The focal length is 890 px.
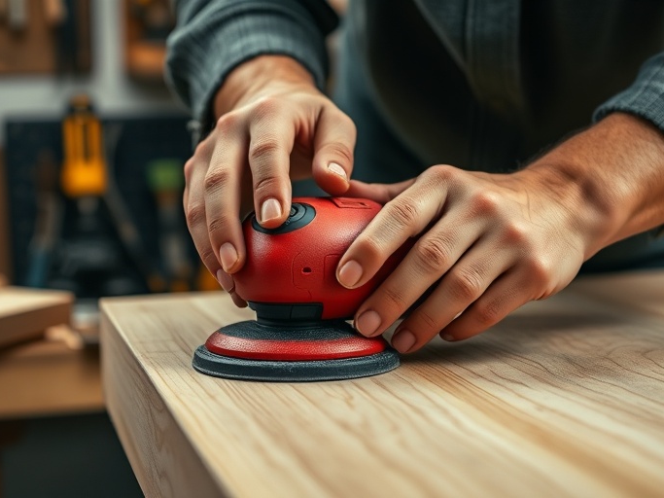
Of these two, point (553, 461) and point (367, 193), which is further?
point (367, 193)

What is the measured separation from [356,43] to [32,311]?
2.11 feet

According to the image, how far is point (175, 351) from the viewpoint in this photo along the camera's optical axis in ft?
2.54

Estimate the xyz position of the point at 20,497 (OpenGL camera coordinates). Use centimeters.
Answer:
(-60, -48, -172)

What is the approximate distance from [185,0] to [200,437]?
0.88 m

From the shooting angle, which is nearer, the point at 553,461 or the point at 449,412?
the point at 553,461

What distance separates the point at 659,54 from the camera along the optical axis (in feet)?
2.80

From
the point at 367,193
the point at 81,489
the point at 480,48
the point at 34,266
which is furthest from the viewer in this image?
the point at 34,266

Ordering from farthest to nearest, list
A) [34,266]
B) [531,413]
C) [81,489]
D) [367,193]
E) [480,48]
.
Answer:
1. [34,266]
2. [81,489]
3. [480,48]
4. [367,193]
5. [531,413]

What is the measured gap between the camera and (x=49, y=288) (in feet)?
6.89

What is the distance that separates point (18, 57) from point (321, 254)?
1.97 metres

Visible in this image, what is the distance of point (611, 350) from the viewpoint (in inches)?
30.5

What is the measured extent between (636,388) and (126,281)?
1.68m

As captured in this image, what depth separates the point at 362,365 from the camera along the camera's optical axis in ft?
2.25

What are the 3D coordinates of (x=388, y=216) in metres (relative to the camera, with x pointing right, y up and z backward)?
(0.04, 0.03, -0.70)

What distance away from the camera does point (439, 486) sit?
0.44 meters

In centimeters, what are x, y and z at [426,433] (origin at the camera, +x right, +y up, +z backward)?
(6, -11, -53)

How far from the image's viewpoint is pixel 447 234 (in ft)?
2.31

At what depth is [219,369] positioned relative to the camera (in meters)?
0.68

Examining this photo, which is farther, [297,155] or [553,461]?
[297,155]

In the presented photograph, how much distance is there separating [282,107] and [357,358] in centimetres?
26

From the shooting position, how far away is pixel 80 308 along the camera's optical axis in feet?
6.01

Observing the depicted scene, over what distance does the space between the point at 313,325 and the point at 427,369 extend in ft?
0.32
